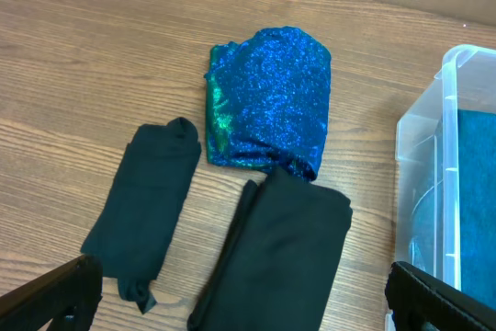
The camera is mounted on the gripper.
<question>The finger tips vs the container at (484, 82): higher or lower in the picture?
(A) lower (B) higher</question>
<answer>(A) lower</answer>
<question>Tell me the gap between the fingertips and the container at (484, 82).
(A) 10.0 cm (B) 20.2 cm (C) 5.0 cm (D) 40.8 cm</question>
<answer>(D) 40.8 cm</answer>
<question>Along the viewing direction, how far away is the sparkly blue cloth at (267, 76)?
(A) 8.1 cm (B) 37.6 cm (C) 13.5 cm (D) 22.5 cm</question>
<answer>(B) 37.6 cm</answer>
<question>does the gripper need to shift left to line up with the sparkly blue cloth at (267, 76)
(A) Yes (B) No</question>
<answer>(B) No</answer>
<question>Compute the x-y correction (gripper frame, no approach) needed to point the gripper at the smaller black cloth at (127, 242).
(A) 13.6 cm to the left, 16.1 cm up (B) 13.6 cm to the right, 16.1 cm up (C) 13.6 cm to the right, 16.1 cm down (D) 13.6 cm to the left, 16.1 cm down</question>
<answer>(D) 13.6 cm to the left, 16.1 cm down</answer>
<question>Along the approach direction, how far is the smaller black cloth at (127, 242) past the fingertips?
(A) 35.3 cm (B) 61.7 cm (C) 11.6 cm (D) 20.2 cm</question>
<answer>(D) 20.2 cm</answer>
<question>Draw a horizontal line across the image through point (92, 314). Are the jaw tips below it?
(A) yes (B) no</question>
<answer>(B) no</answer>
